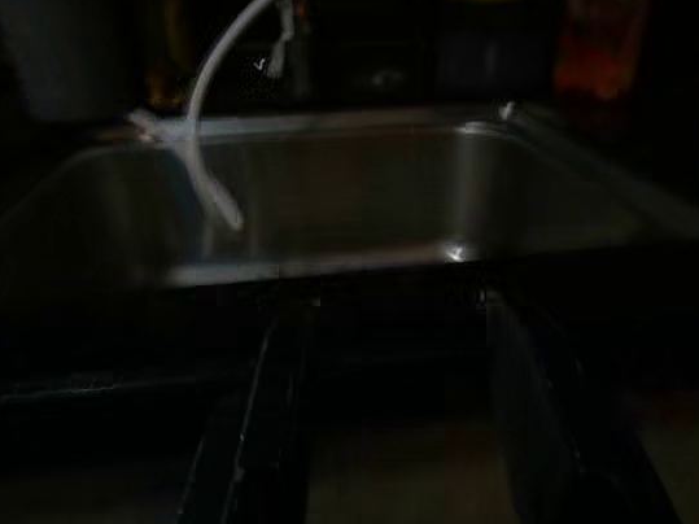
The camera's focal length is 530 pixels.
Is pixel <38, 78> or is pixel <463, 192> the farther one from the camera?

pixel <463, 192>

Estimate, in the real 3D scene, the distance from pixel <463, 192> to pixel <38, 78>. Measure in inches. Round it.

20 in

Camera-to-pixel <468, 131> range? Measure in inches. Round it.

25 in

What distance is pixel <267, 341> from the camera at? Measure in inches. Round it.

4 in

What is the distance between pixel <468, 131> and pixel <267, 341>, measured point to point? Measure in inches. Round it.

23 in

